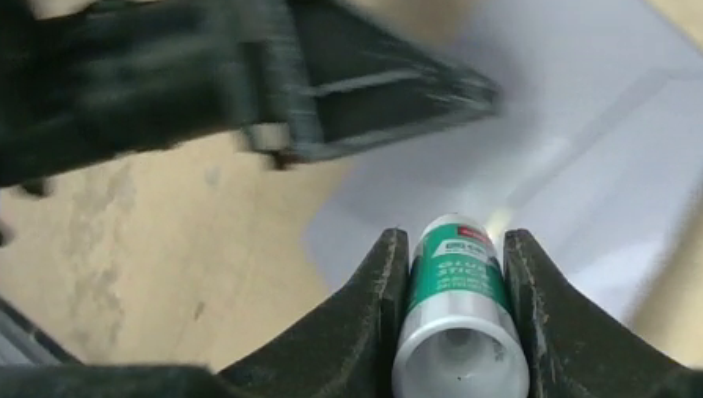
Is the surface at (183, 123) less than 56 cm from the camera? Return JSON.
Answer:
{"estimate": true}
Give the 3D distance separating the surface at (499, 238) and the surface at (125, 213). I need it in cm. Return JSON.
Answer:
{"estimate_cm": 33.4}
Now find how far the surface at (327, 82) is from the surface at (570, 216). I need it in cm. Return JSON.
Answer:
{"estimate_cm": 11.3}
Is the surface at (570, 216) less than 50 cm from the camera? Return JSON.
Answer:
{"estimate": true}
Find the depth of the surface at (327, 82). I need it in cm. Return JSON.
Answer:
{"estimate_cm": 26.7}
